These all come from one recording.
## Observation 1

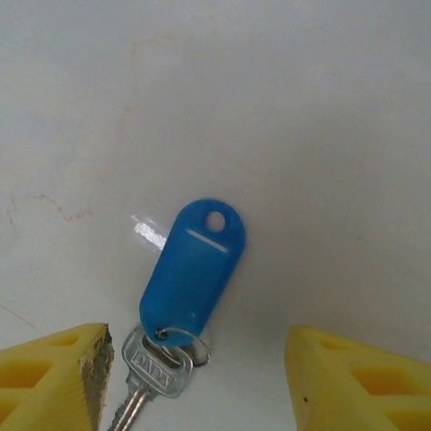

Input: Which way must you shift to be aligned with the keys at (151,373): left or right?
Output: Going by the photo, left.
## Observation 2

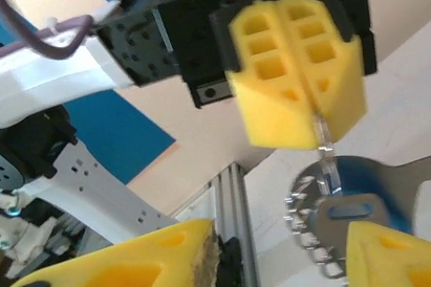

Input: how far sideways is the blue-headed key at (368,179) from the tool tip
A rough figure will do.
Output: 0.03m to the right, roughly.
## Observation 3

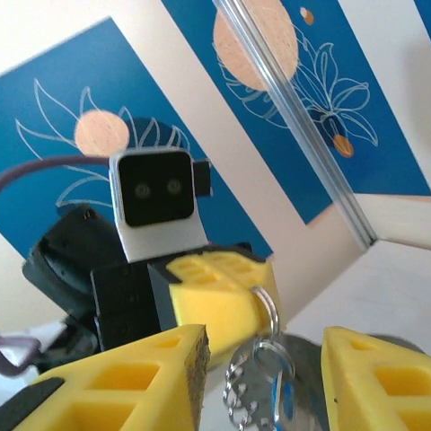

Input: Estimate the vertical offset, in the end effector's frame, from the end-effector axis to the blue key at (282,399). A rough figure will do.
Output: Moving 0.04m down aligns it.
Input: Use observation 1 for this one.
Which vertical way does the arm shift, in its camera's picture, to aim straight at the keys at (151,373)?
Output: It's down.
